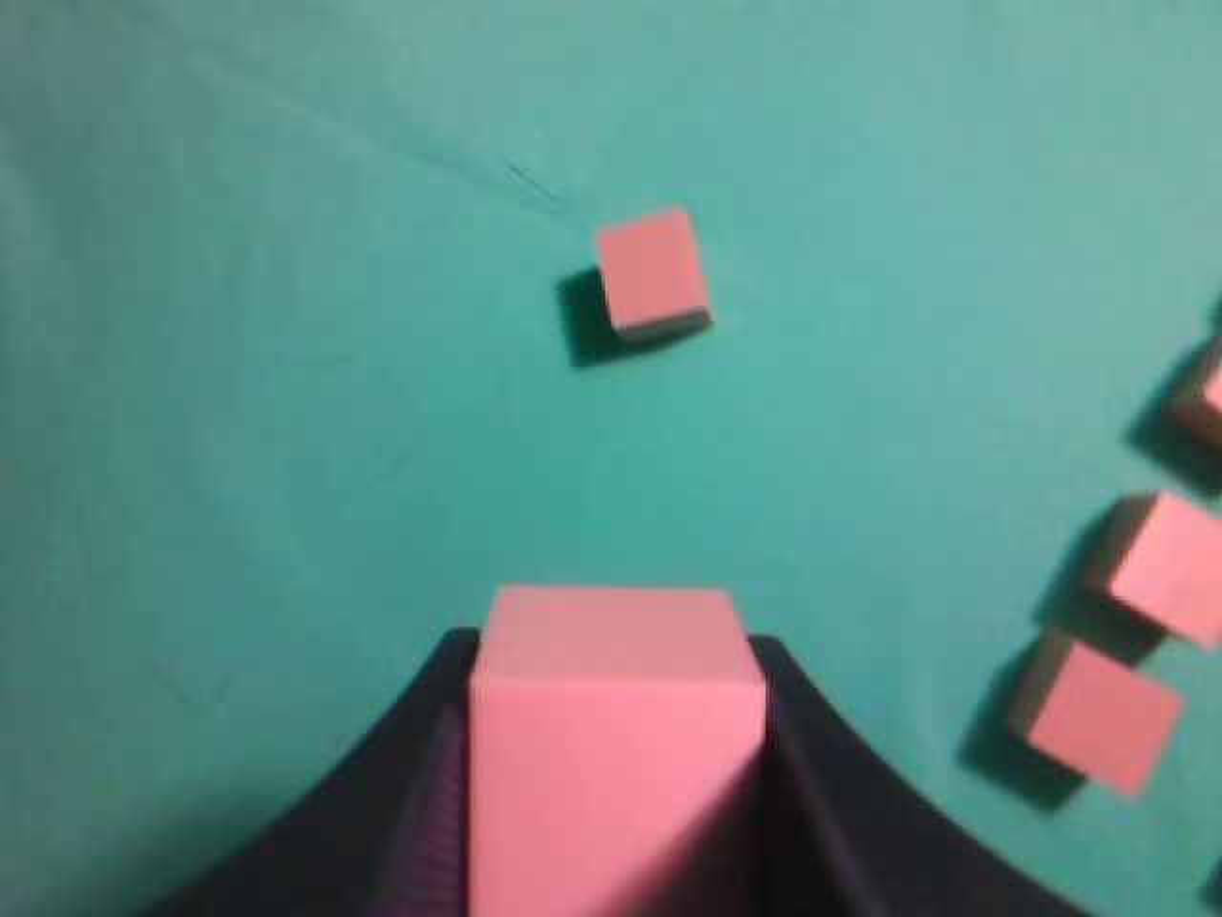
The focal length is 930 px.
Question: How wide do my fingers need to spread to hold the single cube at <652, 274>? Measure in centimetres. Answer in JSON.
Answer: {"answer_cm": 3.0}

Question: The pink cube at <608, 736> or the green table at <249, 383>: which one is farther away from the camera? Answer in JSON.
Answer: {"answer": "green table"}

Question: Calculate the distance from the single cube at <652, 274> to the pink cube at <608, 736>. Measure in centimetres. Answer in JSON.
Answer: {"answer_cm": 20.6}

